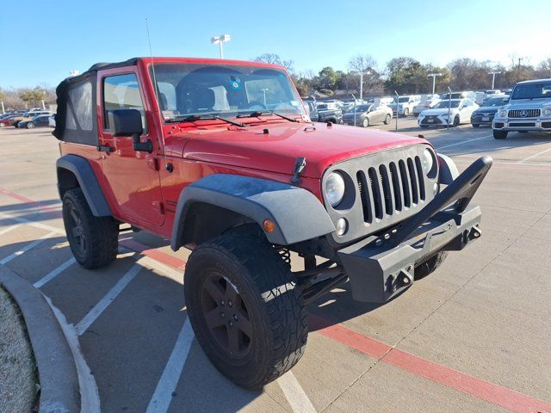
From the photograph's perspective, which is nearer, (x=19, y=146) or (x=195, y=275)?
(x=195, y=275)

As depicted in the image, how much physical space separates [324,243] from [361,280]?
313mm

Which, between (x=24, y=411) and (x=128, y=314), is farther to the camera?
(x=128, y=314)

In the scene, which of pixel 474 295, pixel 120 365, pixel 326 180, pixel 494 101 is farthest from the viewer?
pixel 494 101

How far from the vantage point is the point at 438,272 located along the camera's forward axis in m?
4.31

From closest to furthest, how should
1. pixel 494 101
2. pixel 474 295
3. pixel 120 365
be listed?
pixel 120 365, pixel 474 295, pixel 494 101

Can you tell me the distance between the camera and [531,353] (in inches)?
115

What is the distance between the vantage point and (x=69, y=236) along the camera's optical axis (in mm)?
4977

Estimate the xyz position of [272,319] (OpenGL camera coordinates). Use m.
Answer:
(-0.02, -0.63, -2.34)

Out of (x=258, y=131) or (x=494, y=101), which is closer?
(x=258, y=131)

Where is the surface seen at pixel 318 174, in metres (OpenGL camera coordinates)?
(0.24, 0.18, -2.42)

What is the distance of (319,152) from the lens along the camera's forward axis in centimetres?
255

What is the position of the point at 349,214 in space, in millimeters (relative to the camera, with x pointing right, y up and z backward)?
(433, -48, -2486)

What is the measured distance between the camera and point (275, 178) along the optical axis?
2586 mm

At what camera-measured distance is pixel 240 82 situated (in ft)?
12.6

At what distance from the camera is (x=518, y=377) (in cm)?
270

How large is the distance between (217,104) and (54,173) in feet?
35.5

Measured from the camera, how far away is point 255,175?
269cm

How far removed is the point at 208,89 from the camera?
11.8 ft

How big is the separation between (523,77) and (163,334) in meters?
66.8

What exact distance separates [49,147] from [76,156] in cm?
2010

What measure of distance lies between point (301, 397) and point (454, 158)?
9735mm

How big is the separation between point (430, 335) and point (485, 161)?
1.51 m
